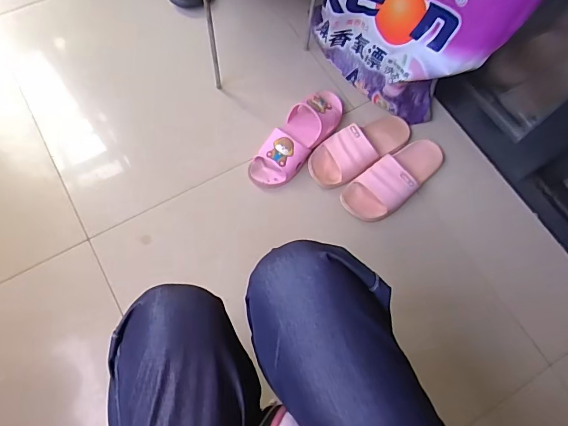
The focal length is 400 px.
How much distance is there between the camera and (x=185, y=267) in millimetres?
746

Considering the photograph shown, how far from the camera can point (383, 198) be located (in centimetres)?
79.2

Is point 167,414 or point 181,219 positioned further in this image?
point 181,219

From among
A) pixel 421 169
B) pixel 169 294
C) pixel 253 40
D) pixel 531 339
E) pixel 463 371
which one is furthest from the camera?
pixel 253 40

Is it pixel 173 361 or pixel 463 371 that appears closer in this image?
pixel 173 361

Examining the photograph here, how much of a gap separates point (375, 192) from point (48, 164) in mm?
658

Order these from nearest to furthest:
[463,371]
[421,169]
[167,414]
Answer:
[167,414]
[463,371]
[421,169]

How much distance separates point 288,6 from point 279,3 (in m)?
0.02

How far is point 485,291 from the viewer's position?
0.83 m

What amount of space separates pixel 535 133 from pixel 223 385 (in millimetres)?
715

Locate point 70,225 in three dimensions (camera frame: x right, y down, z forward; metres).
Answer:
(-0.413, 0.024, 0.763)

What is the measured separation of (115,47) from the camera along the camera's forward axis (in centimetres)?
84.5

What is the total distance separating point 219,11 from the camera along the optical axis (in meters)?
0.97

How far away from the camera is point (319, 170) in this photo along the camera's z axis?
0.84 metres

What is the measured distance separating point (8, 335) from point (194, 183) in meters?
0.43

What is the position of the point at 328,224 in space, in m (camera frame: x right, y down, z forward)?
(0.090, 0.024, 0.825)

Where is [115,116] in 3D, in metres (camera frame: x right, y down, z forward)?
(-0.354, -0.203, 0.833)

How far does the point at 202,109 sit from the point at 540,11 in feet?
2.21

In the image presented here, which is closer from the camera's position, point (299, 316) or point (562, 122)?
point (299, 316)

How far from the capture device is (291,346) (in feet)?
1.05

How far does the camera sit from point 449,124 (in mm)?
892

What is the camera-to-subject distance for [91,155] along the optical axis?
2.642 ft

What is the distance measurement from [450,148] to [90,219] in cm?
75.7
